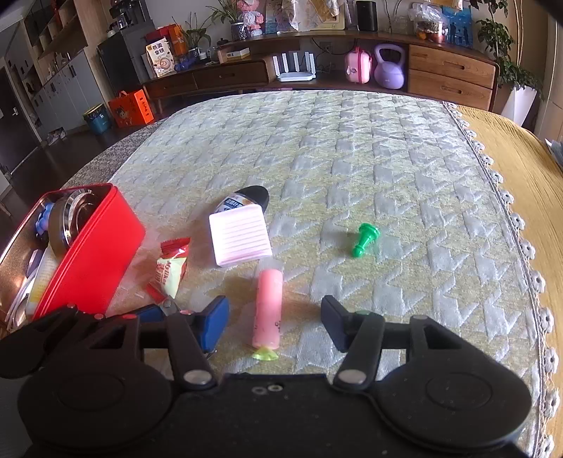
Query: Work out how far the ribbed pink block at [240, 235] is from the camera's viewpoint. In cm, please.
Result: Roughly 19.9 centimeters
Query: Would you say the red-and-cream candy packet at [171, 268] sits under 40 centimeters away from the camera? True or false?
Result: True
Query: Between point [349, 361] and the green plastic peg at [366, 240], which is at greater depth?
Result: The green plastic peg at [366, 240]
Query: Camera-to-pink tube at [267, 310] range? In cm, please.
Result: Roughly 15.4 centimeters
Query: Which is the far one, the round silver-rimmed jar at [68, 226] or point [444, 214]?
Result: Point [444, 214]
